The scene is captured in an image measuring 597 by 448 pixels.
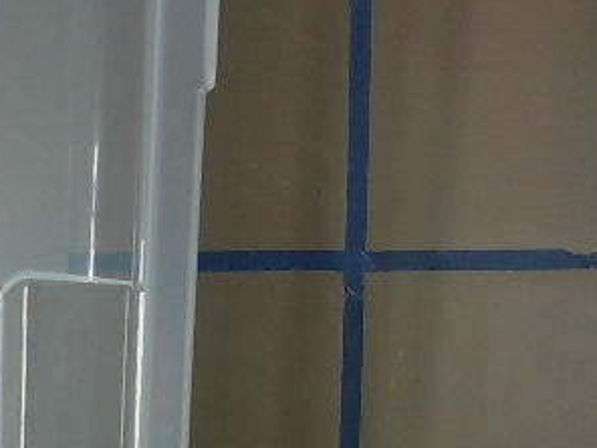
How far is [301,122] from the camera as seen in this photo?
0.449 m

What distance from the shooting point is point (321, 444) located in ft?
1.535

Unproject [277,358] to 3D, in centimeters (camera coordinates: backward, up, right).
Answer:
(-45.9, -6.6, -1.0)

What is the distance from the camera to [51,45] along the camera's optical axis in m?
0.428

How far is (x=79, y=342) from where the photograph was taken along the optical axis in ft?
1.458

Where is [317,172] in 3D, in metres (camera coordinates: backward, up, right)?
(-0.452, 0.024, 0.009)

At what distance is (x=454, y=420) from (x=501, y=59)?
0.580 ft

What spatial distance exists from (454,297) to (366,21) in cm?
13.9

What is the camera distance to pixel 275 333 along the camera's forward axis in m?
0.458

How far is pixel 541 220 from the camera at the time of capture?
47.0 centimetres

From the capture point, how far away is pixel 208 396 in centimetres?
45.7

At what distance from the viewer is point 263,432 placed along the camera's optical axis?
46.3 centimetres

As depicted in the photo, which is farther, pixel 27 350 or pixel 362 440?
pixel 362 440

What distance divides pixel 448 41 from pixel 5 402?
0.895 feet

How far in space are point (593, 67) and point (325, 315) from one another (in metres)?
0.171

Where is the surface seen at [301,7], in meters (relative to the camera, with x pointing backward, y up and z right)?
(-0.443, 0.099, 0.001)

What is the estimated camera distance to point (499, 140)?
1.519 ft

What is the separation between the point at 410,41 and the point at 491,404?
0.183m

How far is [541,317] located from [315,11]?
0.185 metres

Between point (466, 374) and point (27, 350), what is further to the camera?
point (466, 374)
